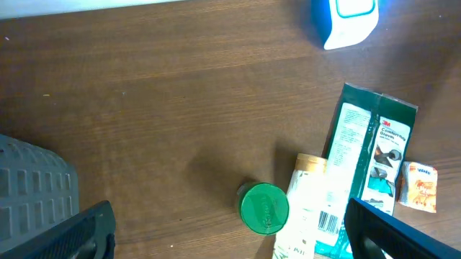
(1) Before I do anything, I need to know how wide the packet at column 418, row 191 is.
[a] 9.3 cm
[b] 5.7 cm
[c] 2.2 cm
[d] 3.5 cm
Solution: [b] 5.7 cm
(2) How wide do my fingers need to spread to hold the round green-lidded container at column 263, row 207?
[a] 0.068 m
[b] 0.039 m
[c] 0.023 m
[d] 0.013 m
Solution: [a] 0.068 m
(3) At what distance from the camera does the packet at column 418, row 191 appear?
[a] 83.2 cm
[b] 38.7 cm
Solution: [b] 38.7 cm
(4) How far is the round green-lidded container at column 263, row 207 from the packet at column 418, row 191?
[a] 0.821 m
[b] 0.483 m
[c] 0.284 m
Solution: [c] 0.284 m
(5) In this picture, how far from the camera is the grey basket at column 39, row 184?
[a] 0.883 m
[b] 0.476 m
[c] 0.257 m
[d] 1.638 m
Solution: [c] 0.257 m
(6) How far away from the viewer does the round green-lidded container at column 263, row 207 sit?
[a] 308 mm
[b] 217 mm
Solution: [a] 308 mm
